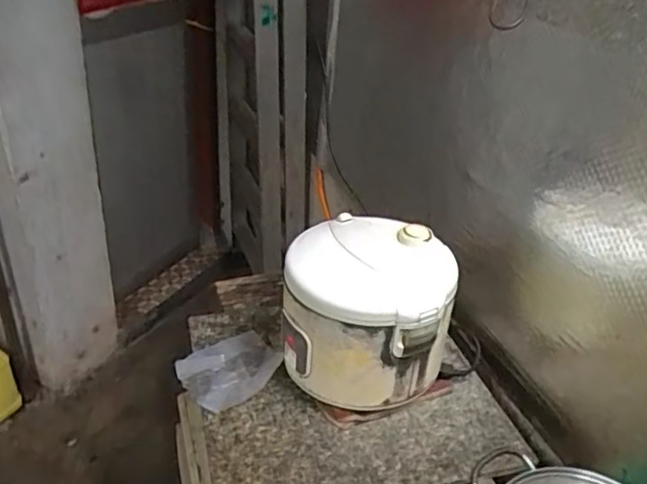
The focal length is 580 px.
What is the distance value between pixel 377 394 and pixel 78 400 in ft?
4.571

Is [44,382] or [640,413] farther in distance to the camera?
[44,382]

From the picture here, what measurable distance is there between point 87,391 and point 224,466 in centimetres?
129.3

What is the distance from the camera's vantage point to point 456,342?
107.4 cm

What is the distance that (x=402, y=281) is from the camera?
819 mm

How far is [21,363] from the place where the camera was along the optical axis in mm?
1839

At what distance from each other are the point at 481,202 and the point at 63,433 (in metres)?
1.483

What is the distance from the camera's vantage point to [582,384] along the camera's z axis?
0.863m

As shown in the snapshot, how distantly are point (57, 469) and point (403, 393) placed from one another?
4.158 feet

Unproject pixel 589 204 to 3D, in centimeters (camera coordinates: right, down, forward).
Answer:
(35.6, -5.0, 78.2)

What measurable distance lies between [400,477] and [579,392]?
11.68 inches

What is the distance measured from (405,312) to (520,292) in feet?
0.917

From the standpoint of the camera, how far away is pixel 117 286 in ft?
7.253

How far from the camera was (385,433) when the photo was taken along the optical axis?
0.893m

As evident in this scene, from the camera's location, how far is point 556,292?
882 mm

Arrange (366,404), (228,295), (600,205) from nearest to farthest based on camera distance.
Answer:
(600,205) → (366,404) → (228,295)

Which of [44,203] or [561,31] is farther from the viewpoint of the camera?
[44,203]

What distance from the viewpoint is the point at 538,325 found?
93.7cm

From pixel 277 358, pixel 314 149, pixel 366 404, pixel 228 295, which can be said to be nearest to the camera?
pixel 366 404

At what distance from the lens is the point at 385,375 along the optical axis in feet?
2.802

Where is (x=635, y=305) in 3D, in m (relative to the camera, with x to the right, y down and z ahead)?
(0.397, 0.081, 0.742)

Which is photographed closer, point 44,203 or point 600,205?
point 600,205

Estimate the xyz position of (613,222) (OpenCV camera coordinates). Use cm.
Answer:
(37.0, -2.5, 74.5)
